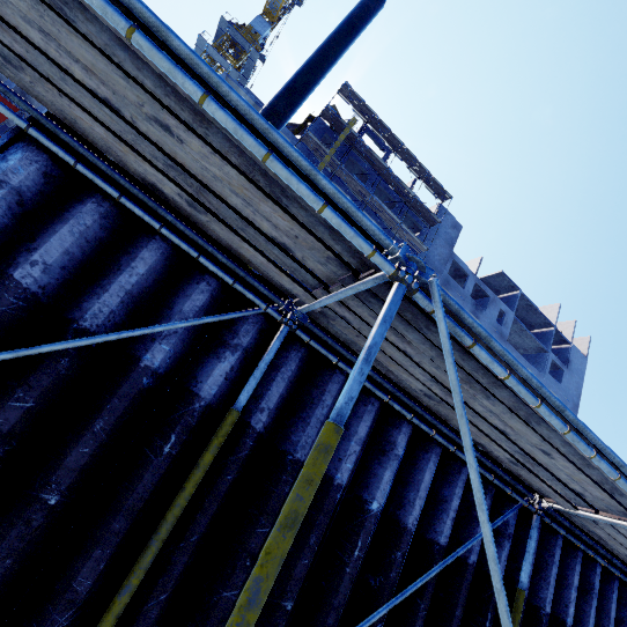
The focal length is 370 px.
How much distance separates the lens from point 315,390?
354 centimetres

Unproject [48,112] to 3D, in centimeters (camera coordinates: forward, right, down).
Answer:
(294, -207, -157)

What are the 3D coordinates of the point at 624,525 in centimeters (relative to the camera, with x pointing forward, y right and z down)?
(379, 323, 221)

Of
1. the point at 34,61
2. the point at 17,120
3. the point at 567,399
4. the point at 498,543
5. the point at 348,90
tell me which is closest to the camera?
the point at 34,61

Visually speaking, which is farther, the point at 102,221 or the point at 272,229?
the point at 102,221

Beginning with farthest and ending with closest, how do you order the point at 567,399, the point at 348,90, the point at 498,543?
1. the point at 567,399
2. the point at 348,90
3. the point at 498,543

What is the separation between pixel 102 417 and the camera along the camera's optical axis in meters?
2.61

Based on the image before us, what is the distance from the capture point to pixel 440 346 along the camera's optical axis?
8.88ft

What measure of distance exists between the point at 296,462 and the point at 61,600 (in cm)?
180

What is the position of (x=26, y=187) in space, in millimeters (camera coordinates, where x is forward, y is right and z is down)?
(2688, -2061, -899)

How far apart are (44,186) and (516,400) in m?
3.92

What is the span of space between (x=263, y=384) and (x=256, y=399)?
0.15 m

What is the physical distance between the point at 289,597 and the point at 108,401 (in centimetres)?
216

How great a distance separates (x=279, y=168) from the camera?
176 cm

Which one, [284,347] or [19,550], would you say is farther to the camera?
[284,347]

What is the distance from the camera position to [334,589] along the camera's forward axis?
323 centimetres

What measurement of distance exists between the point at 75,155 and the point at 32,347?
1.53 metres

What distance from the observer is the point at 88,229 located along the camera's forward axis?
2.81 m

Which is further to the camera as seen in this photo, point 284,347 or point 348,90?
point 348,90

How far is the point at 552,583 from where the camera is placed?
4.57 metres

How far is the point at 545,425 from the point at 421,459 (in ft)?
4.71

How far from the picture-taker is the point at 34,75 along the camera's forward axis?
7.68 feet

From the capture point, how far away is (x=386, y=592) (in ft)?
11.3
